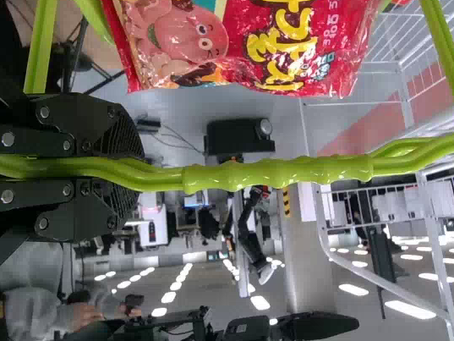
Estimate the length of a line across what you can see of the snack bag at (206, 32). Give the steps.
Real size ≈ 18.3 cm
Opposite edges: (112, 32), (369, 32)
Apparent size = 369 − 112 = 257 px
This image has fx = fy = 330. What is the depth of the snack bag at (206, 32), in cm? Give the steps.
Depth = focal length × real size / apparent size = 330 × 18.3 / 257 = 23.5 cm
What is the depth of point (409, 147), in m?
0.179
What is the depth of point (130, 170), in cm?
15.8
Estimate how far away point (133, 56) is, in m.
0.240
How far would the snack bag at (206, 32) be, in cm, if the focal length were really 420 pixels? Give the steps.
Depth = focal length × real size / apparent size = 420 × 18.3 / 257 = 29.9 cm
